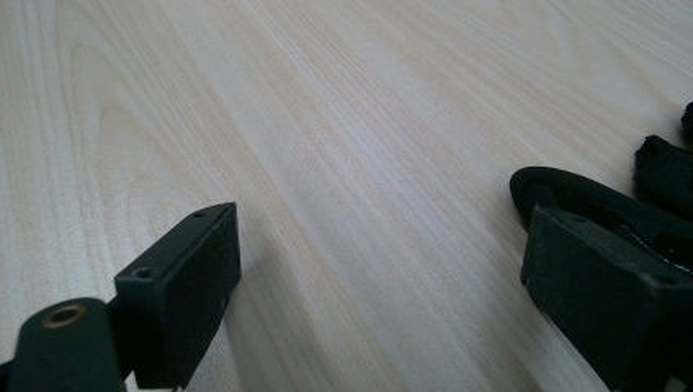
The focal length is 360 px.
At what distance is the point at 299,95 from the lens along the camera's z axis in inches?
5.29

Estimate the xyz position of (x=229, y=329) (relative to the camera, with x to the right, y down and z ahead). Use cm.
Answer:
(-3.1, 3.6, 9.5)

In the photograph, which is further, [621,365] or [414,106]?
[414,106]

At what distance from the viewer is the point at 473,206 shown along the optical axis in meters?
0.112

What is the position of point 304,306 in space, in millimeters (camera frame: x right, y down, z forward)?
(-11, 30, 97)

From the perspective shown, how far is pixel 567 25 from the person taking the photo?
0.153 meters

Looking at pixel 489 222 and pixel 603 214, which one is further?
pixel 489 222

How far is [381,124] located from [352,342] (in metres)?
0.073

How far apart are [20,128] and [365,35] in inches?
5.35

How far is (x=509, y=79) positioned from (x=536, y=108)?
1.7cm

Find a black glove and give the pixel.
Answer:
[607, 203]

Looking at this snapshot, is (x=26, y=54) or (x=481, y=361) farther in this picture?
(x=26, y=54)

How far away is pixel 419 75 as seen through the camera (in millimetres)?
139

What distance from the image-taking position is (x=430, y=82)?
13.7 centimetres

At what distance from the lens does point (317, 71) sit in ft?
0.461

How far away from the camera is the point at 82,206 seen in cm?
11.3

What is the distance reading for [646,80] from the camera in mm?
137

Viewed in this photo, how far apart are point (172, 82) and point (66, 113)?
0.130ft
